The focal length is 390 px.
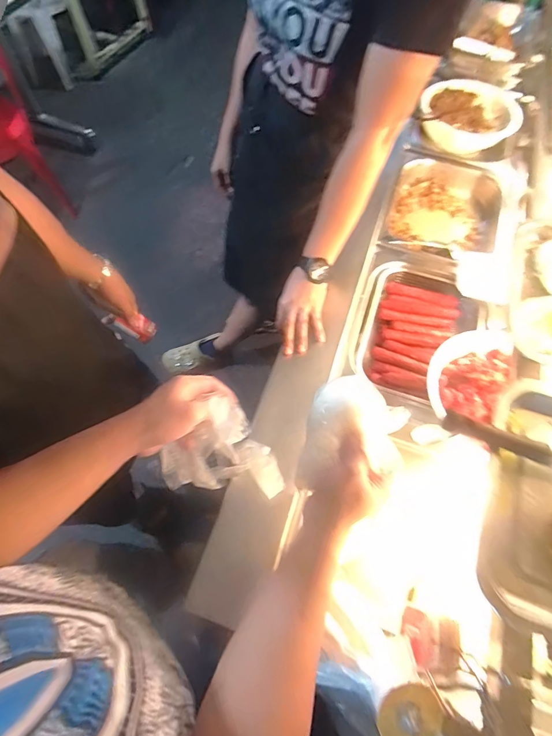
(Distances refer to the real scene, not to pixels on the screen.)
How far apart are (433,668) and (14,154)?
201.1 cm

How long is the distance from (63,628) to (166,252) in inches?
67.31

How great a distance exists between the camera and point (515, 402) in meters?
0.378

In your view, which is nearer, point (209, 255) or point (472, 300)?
point (472, 300)

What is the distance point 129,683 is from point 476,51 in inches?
56.12

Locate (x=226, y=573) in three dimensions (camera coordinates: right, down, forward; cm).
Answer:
(-6.8, 28.4, 53.7)

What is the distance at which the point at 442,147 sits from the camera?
0.993 metres

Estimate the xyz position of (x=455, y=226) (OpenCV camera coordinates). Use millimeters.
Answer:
(420, -329, 904)

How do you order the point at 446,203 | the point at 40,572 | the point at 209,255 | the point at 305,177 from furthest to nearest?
the point at 209,255 > the point at 446,203 > the point at 305,177 > the point at 40,572

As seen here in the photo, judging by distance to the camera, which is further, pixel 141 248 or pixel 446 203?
pixel 141 248

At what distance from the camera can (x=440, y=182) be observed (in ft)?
3.105

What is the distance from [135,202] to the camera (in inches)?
77.79

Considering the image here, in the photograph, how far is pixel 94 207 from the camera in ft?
6.375

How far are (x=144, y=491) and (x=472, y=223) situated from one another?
1.242 metres

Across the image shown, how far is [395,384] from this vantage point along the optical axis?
69.3cm

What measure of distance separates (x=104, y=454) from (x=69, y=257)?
1.486 ft

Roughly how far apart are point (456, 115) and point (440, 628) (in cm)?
117.0

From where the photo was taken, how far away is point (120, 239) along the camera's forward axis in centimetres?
185.1

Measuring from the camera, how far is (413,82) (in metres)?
0.518

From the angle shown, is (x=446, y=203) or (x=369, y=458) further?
(x=446, y=203)

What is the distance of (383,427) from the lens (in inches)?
18.69

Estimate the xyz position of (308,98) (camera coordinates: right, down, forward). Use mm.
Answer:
(53, -436, 627)

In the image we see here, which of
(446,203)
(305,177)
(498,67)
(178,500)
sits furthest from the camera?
(178,500)
